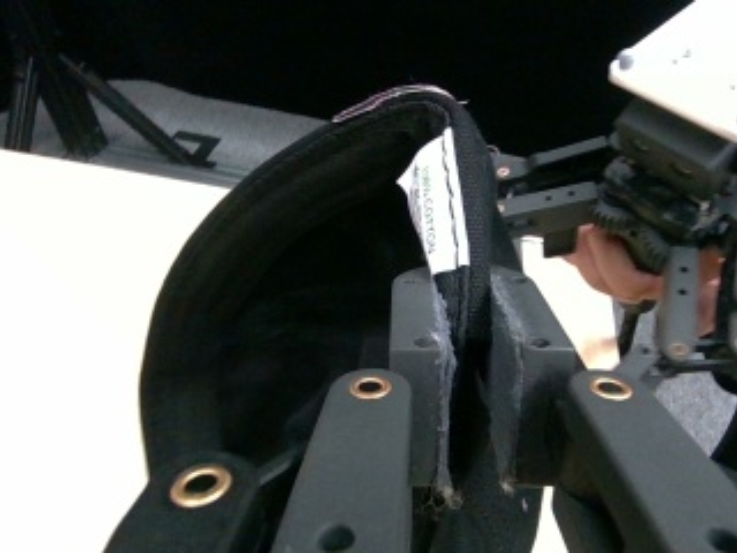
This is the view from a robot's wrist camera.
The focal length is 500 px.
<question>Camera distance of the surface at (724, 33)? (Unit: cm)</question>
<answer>16.6</answer>
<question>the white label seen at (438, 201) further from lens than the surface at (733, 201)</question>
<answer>no</answer>
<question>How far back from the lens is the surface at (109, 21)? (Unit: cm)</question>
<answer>146.1</answer>
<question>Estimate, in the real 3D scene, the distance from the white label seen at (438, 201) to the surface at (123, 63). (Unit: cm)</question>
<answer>176.7</answer>
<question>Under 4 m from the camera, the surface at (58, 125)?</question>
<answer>yes</answer>
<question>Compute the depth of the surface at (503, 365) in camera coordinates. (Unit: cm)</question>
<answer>8.5</answer>
